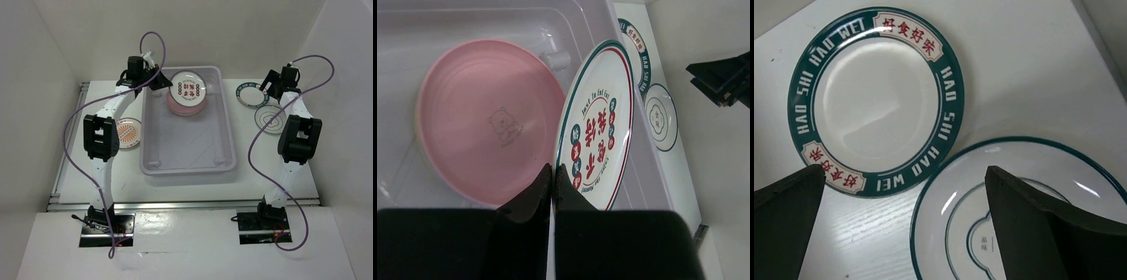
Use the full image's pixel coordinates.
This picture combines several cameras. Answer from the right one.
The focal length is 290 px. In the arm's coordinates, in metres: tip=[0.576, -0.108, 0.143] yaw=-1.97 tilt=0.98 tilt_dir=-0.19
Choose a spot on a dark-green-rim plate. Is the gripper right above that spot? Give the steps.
Dark-green-rim plate: pixel (876, 102)
Where the gripper would land: (943, 167)
Error right in the picture ~ -0.067 m
Error up in the picture ~ 0.062 m
Picture right, in the arm's axes = (cos(yaw), sin(yaw)) = (cos(-1.97), sin(-1.97)) = (-0.389, -0.921)
Picture up, in the arm's axes = (-sin(yaw), cos(yaw)) = (0.921, -0.389)
Move = error right * picture right + error up * picture up = -0.067 * (-0.389, -0.921) + 0.062 * (0.921, -0.389) = (0.083, 0.038) m
Goal = tip + move = (0.576, -0.108) + (0.083, 0.038) = (0.659, -0.070) m
Distance to move = sqrt(0.083**2 + 0.038**2) = 0.091 m
Lined up (within 0.02 m)? 0.091 >= 0.02, so no
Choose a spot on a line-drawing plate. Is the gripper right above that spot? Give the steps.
Line-drawing plate: pixel (966, 214)
Where the gripper would land: (943, 167)
Error right in the picture ~ 0.017 m
Error up in the picture ~ -0.041 m
Picture right, in the arm's axes = (cos(yaw), sin(yaw)) = (cos(-1.97), sin(-1.97)) = (-0.389, -0.921)
Picture up, in the arm's axes = (-sin(yaw), cos(yaw)) = (0.921, -0.389)
Move = error right * picture right + error up * picture up = 0.017 * (-0.389, -0.921) + (-0.041) * (0.921, -0.389) = (-0.044, 0.000) m
Goal = tip + move = (0.576, -0.108) + (-0.044, 0.000) = (0.532, -0.108) m
Distance to move = sqrt((-0.044)**2 + 0.000**2) = 0.044 m
Lined up (within 0.02 m)? 0.044 >= 0.02, so no
